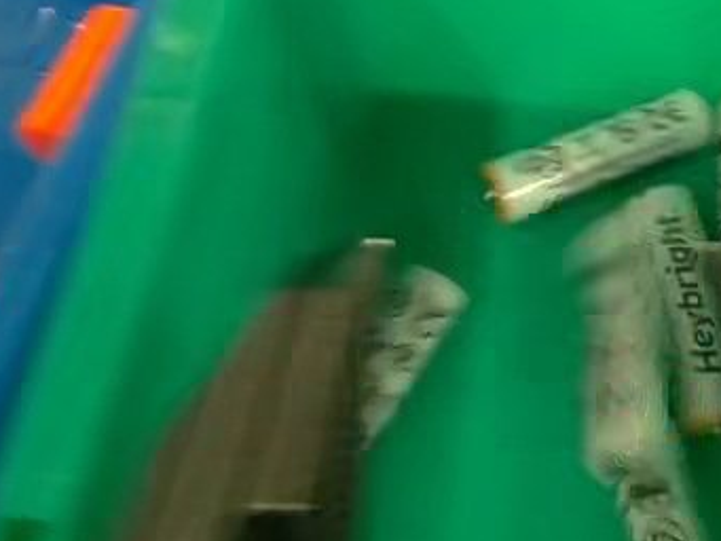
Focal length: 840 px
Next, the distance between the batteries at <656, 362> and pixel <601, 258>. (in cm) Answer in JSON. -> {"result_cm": 2.5}
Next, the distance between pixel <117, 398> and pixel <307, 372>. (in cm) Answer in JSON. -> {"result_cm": 4.1}
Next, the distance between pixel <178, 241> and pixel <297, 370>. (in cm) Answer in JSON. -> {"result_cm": 4.8}
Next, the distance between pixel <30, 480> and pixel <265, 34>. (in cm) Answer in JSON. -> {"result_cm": 7.6}
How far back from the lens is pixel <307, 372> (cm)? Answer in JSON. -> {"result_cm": 7.0}
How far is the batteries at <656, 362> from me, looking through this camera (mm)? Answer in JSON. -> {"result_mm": 159}
